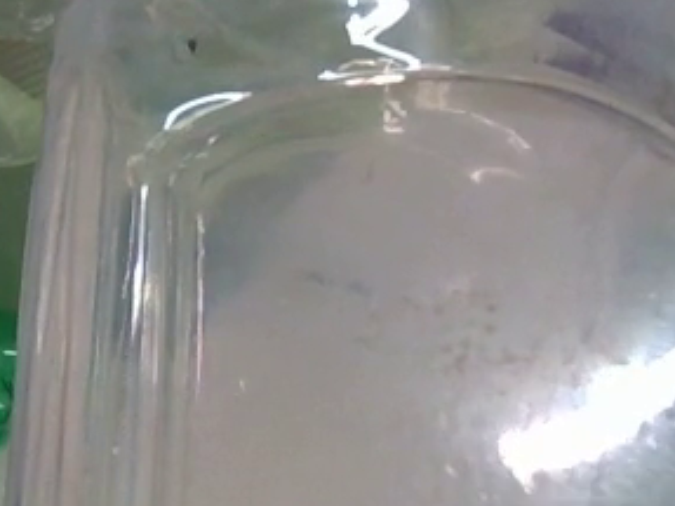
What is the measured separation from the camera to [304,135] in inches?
2.61

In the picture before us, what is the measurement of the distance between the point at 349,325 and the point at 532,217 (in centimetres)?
1.5

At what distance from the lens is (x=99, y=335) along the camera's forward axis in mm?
64

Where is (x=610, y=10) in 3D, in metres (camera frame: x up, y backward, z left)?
(0.018, -0.070, -0.021)

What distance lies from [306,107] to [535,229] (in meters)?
0.018

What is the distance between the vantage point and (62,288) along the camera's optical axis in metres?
0.065

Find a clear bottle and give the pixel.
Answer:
[393,337]

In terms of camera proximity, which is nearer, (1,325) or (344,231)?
(344,231)

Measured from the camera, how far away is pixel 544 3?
0.070 m

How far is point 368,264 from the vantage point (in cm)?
6.4

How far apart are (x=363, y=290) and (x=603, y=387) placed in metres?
0.018

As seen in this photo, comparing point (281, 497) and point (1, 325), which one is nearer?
point (281, 497)

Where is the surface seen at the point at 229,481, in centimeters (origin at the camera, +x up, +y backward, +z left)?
(-1.5, -6.1, 0.7)

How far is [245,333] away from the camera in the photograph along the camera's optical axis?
63 millimetres

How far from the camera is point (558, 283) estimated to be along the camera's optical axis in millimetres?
65

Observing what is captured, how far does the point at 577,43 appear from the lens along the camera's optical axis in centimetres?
6.9
